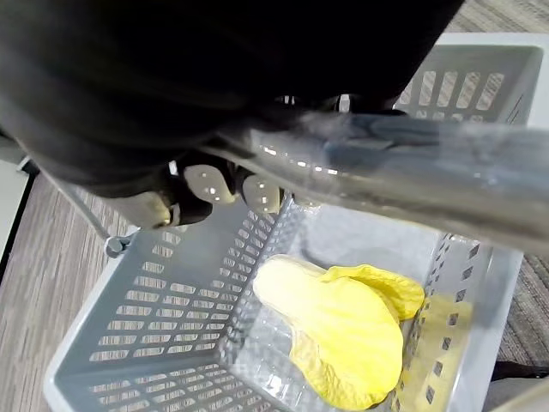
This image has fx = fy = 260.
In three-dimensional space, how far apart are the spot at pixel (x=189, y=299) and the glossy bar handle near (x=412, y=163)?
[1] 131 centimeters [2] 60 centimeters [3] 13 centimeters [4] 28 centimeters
[4] 28 centimeters
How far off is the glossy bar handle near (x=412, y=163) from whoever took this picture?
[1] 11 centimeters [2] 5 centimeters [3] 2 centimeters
[2] 5 centimeters
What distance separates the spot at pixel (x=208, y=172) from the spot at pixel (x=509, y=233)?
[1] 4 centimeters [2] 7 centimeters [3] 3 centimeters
[2] 7 centimeters
